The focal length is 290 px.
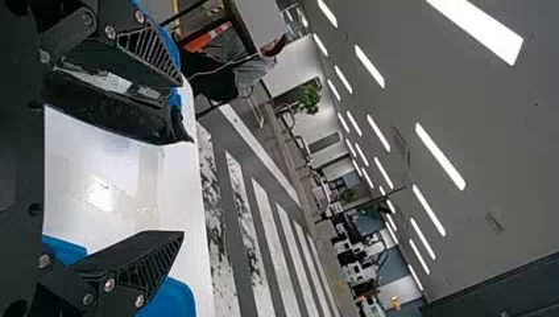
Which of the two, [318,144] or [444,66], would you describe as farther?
[318,144]

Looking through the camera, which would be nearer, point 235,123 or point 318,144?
point 235,123

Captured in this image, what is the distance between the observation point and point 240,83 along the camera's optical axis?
244.2 centimetres

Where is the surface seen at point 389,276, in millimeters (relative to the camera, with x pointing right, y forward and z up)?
(3778, 10196, -4274)

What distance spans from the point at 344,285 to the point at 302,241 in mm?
2722

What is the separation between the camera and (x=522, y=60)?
2181mm

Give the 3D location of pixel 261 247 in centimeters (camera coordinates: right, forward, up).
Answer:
(-25.3, 324.3, -102.4)

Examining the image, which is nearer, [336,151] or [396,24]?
[396,24]

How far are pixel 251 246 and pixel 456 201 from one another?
353.8cm

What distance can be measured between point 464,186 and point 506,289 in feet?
10.35

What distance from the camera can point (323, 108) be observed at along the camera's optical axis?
871.0 cm

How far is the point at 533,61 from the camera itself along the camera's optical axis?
2100mm

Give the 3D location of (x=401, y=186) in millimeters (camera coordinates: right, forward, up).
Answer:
(2980, 7252, -753)

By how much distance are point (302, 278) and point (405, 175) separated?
3.67m

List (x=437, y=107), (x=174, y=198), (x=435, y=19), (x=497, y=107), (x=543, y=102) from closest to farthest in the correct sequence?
(x=174, y=198)
(x=543, y=102)
(x=497, y=107)
(x=435, y=19)
(x=437, y=107)

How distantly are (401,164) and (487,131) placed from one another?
364.1 cm

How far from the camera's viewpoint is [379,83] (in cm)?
564.5

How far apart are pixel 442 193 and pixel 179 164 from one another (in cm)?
533.7

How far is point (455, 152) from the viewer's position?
3896 mm

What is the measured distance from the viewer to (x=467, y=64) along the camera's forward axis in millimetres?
2845

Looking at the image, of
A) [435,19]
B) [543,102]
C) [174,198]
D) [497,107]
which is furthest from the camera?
[435,19]

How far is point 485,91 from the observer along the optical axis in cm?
274.5

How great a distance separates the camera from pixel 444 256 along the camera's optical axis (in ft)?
21.48
